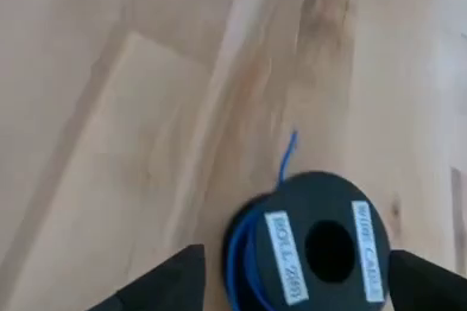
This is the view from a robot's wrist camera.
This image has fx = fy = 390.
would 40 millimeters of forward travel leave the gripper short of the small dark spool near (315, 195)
Yes.
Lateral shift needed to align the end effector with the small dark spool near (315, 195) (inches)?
Right by 0.4 inches.
